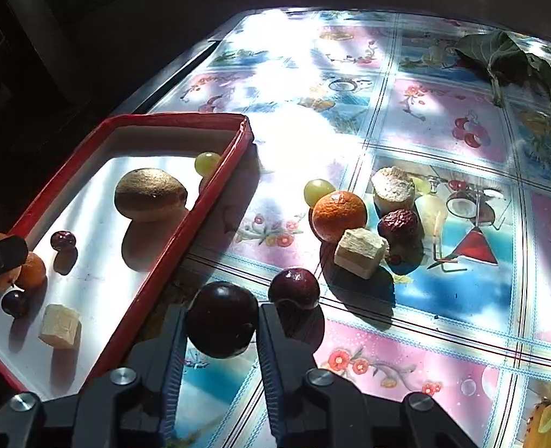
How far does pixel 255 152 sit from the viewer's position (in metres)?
0.309

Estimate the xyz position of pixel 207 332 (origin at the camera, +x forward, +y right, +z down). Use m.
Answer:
(0.110, -0.023, 0.038)

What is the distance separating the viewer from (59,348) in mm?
194

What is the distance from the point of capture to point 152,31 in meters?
1.415

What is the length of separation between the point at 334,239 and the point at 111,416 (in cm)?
17.1

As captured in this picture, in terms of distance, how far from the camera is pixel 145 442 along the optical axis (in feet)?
0.197

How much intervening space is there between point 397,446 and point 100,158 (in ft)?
1.318

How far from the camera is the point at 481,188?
23.1 centimetres

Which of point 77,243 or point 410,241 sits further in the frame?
point 77,243

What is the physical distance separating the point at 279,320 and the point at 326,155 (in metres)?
0.204

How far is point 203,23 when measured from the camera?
4.351 ft

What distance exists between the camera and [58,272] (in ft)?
0.829

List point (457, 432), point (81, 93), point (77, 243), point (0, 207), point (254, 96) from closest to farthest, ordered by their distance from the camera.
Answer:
1. point (457, 432)
2. point (77, 243)
3. point (254, 96)
4. point (0, 207)
5. point (81, 93)

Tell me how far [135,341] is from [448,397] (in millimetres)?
199

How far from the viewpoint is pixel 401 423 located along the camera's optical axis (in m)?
0.068

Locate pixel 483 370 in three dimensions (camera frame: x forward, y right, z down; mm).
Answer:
(152, 125, 81)

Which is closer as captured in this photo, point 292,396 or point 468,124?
point 292,396

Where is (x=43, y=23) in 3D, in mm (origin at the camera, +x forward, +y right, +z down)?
(1226, -1192, -1120)

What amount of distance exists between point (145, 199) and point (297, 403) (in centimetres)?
21.0

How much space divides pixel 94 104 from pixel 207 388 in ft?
4.987

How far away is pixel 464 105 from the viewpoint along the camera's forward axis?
0.301 m

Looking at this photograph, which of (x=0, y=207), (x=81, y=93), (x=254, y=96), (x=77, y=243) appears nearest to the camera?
(x=77, y=243)

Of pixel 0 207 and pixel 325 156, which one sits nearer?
pixel 325 156
